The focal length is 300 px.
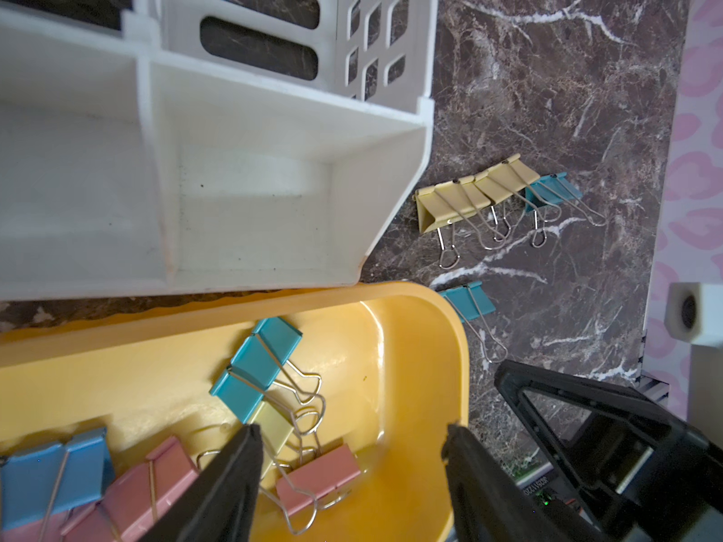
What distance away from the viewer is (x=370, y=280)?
0.668 feet

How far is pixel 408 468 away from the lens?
0.205 meters

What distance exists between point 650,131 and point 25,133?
0.499 m

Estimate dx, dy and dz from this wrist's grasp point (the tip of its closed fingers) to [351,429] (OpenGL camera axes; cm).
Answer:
(-0.5, -5.2, -11.5)

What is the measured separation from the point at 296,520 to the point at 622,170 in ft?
1.379

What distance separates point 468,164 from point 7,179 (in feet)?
0.796

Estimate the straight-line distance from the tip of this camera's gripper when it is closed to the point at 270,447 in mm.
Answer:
95

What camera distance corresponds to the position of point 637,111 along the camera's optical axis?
12.63 inches

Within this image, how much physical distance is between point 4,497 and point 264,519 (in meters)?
0.124

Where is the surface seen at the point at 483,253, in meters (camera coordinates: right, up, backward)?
(0.098, 0.014, -0.249)

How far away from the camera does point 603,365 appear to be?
1.214ft

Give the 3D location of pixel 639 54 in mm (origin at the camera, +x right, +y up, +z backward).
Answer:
(273, 200, -306)

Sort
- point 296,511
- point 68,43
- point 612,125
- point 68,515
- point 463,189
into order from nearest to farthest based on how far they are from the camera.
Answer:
point 68,43 → point 68,515 → point 296,511 → point 463,189 → point 612,125

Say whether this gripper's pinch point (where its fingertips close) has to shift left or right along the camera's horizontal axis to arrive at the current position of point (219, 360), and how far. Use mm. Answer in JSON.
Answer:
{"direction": "left", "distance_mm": 75}

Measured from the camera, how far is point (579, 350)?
0.339 m

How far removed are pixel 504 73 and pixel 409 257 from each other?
5.92 inches

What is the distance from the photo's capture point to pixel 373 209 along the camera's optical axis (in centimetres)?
13.5

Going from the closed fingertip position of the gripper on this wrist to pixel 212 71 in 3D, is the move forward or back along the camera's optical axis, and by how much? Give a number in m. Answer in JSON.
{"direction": "back", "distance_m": 0.023}

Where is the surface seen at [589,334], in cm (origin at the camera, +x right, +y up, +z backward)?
(25.2, -6.7, -34.4)

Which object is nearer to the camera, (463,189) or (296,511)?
(296,511)

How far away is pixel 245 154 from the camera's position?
155 mm

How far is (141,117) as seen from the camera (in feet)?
0.225

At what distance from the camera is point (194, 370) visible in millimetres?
158

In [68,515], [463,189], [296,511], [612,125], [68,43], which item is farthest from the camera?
[612,125]

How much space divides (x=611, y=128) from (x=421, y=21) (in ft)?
1.012

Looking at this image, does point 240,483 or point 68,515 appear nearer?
point 240,483

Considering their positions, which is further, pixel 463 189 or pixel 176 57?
pixel 463 189
